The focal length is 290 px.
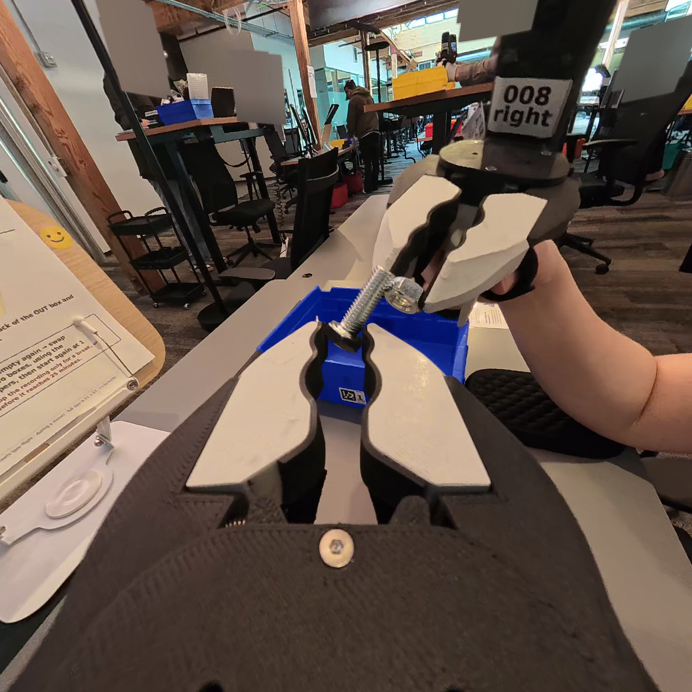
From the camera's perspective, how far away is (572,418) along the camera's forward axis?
366mm

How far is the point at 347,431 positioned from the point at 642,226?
3.517 metres

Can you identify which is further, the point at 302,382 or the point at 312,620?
the point at 302,382

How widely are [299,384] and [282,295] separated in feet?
2.479

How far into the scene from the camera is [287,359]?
102mm

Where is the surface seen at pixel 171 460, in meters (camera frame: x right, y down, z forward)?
(-0.041, 0.027, 0.069)

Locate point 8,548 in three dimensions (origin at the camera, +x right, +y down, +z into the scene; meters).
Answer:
(-0.400, 0.239, 0.344)

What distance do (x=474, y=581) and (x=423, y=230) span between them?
0.438 feet

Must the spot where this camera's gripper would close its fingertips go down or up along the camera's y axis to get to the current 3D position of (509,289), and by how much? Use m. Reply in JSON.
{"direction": "up", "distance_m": 0.022}

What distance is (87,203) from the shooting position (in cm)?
230.1

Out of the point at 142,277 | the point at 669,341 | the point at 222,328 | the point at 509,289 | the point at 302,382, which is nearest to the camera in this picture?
the point at 302,382

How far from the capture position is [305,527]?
53 millimetres

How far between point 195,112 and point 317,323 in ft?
8.094

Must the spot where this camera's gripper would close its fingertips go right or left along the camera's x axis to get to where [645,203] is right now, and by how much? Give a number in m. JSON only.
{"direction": "right", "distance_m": 3.036}

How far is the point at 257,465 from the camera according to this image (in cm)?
6.8

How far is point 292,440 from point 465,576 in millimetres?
44

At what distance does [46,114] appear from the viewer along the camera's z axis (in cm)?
196.7

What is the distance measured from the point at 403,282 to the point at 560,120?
150 mm

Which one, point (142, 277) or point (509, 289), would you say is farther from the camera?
point (142, 277)

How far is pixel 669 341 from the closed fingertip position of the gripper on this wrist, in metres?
2.051

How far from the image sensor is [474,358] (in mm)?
508

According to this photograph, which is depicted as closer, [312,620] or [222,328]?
[312,620]

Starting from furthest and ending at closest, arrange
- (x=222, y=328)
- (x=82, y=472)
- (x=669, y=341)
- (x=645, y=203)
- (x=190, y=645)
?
(x=645, y=203) → (x=669, y=341) → (x=222, y=328) → (x=82, y=472) → (x=190, y=645)

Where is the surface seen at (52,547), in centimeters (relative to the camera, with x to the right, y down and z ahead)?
(-34.3, 23.5, 33.9)

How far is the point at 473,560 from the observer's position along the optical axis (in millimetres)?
49

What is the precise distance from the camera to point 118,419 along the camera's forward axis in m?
0.501

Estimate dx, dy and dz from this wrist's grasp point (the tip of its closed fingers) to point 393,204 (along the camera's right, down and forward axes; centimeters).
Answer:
(2.6, -6.6, 1.0)
